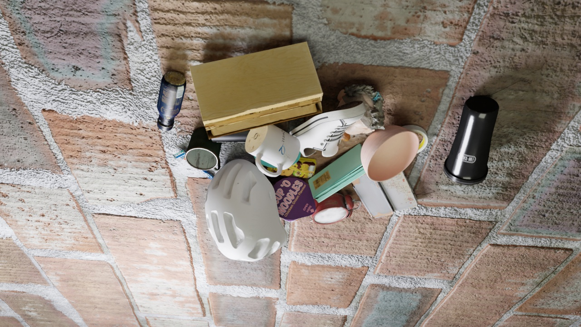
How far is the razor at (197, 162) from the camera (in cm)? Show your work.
Edges: (175, 153), (213, 176)
Physical size across the view ≈ 12.7 cm
Apparent size = sqrt((213 - 175)^2 + (176 - 153)^2) = 44 px
Focal length ≈ 420 px
Distance = focal length * physical size / apparent size = 420 * 12.7 / 44 = 121.2 cm
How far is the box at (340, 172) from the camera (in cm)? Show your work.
Edges: (311, 191), (360, 158)
Physical size across the view ≈ 16.1 cm
Apparent size = sqrt((360 - 311)^2 + (191 - 158)^2) = 59 px
Distance = focal length * physical size / apparent size = 420 * 16.1 / 59 = 114.6 cm
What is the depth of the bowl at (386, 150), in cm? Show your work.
Edges: (360, 152), (417, 152)
Physical size across the view ≈ 13.8 cm
Apparent size = 417 - 360 = 57 px
Distance = focal length * physical size / apparent size = 420 * 13.8 / 57 = 101.7 cm
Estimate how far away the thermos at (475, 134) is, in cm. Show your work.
Edges: (480, 95), (462, 184)
Physical size across the view ≈ 22.0 cm
Apparent size = sqrt((480 - 462)^2 + (184 - 95)^2) = 91 px
Distance = focal length * physical size / apparent size = 420 * 22.0 / 91 = 101.5 cm
